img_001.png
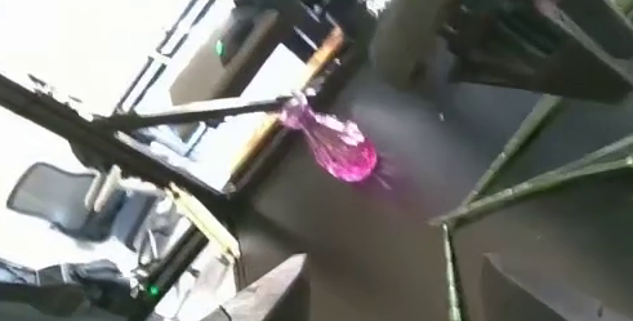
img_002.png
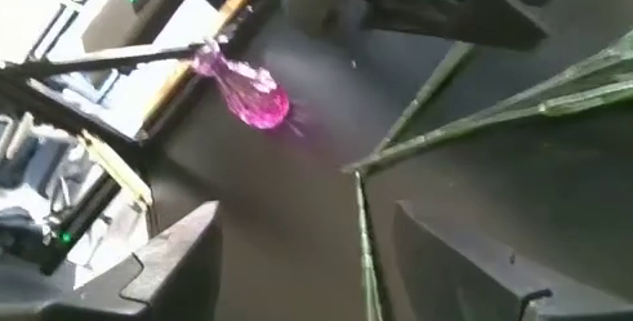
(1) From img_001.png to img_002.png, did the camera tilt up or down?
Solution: down
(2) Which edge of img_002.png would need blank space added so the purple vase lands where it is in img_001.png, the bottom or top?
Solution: top
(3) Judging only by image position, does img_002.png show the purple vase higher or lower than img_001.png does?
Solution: higher
